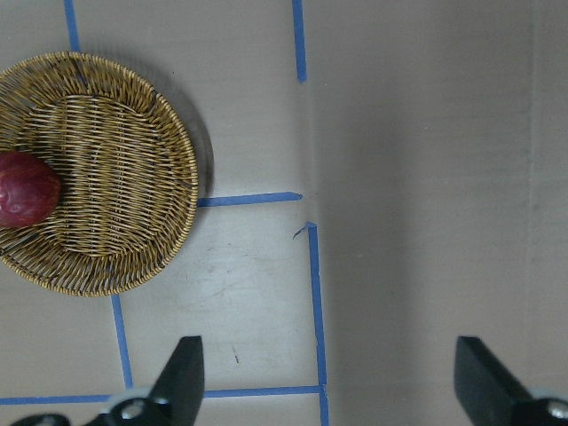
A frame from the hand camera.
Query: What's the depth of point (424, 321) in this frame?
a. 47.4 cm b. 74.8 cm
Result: a. 47.4 cm
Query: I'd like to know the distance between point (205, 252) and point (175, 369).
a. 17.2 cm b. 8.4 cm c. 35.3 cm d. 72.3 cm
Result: c. 35.3 cm
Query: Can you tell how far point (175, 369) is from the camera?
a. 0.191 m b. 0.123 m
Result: b. 0.123 m
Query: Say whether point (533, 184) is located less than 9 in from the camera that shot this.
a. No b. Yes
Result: a. No
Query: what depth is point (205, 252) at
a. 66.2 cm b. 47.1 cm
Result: b. 47.1 cm
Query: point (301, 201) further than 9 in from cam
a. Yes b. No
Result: a. Yes
